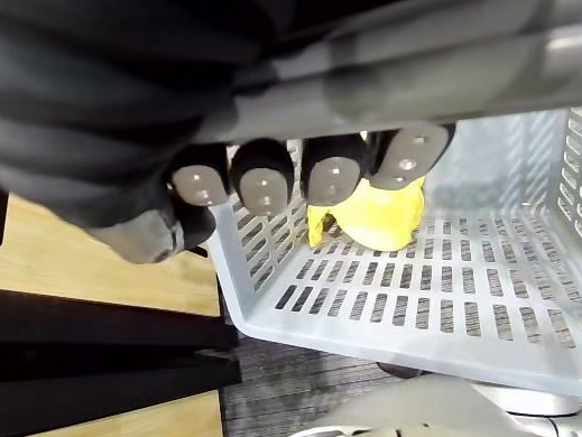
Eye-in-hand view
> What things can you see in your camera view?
Robot hand, slotted basket, yellow item, dark floor
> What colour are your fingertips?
Grey
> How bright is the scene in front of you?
It is brightly lit, with some pale areas looking washed out.
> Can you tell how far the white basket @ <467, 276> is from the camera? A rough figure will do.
282 millimeters
